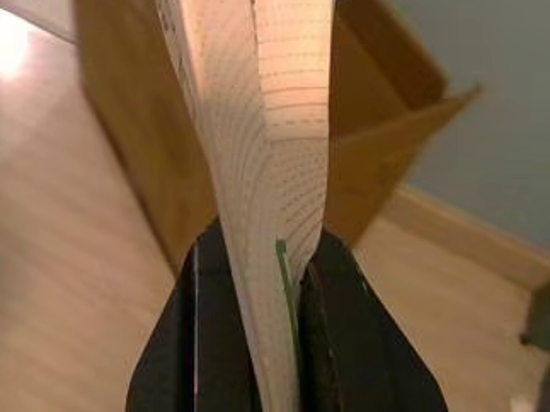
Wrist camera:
| extra depth of pixel (21,4) over pixel (242,12) | 0.905m |
| pixel (513,213) camera range | 0.853m |
| depth of pixel (87,43) | 0.789m |
